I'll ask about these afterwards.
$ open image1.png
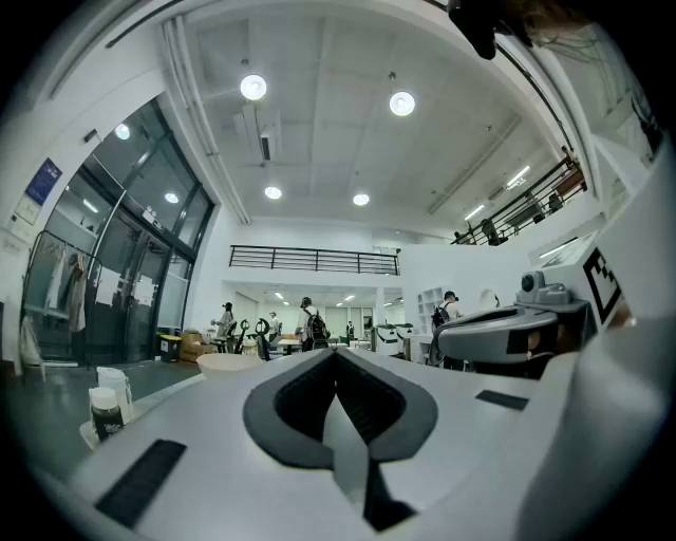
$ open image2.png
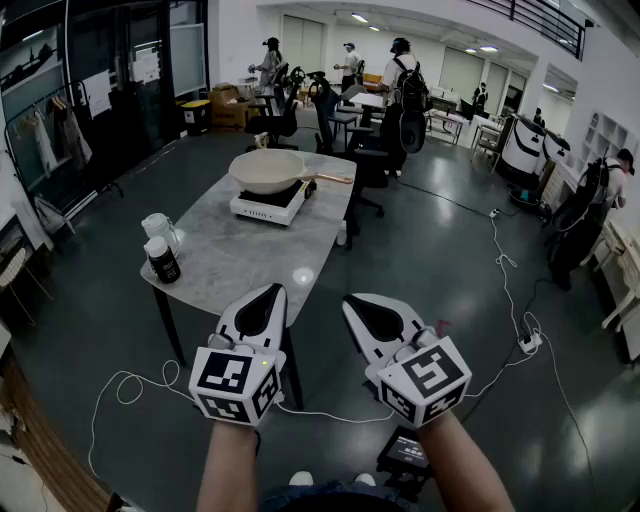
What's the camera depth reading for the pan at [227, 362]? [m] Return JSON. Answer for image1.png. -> {"result_m": 0.65}
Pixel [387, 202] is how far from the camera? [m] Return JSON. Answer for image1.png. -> {"result_m": 6.04}
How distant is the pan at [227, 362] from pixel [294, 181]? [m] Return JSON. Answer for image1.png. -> {"result_m": 5.71}
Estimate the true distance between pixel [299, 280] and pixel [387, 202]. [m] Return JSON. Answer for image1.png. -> {"result_m": 4.62}
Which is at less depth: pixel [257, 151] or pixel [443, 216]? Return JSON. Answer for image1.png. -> {"result": "pixel [257, 151]"}
